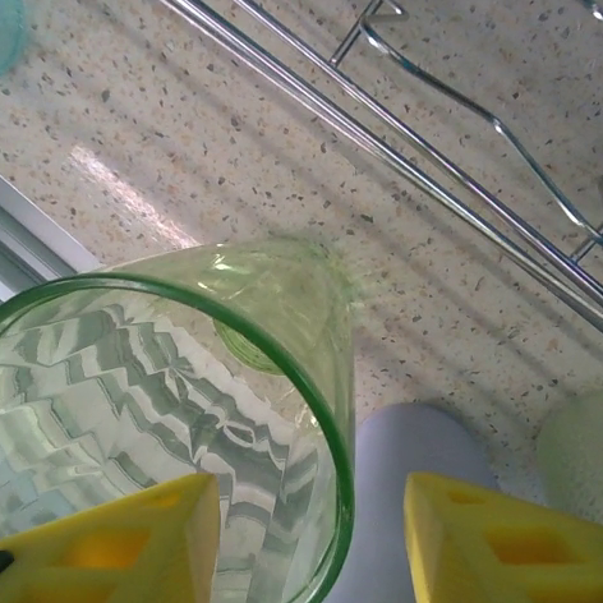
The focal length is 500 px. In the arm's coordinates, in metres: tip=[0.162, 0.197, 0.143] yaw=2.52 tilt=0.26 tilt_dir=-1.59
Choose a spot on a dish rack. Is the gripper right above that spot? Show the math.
Dish rack: at (457, 208)
Where the gripper would land: (354, 317)
Offset right in the picture ≈ 0.042 m
Offset up in the picture ≈ 0.046 m
Picture right, in the arm's axes = (cos(yaw), sin(yaw)) = (cos(2.52), sin(2.52)) = (-0.813, 0.582)
Picture up, in the arm's axes = (-sin(yaw), cos(yaw)) = (-0.582, -0.813)
Move = offset right × picture right + offset up × picture up = 0.042 × (-0.813, 0.582) + 0.046 × (-0.582, -0.813) = (-0.061, -0.013) m
Goal = tip + move = (0.162, 0.197) + (-0.061, -0.013) = (0.101, 0.184) m
Length of the move = √((-0.061)² + (-0.013)²) = 0.062 m
Lined up (within 0.02 m)? 0.062 ≥ 0.02, so no
